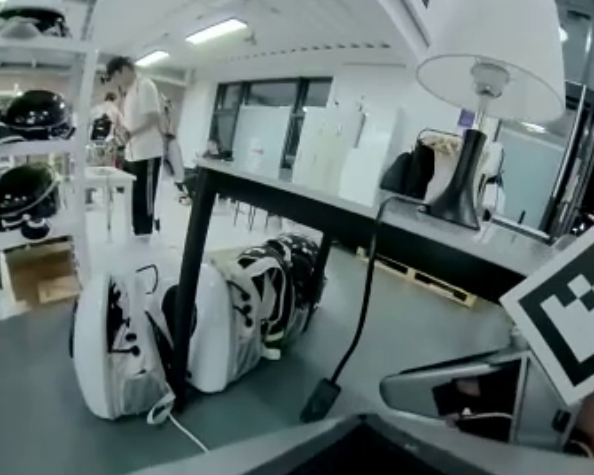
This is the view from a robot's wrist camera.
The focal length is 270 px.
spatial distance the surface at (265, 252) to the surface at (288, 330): 33 cm
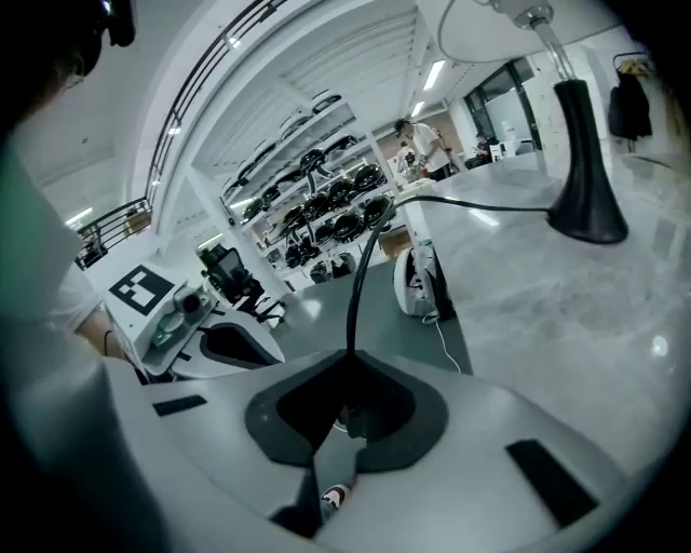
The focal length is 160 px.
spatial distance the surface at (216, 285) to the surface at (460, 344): 251 cm
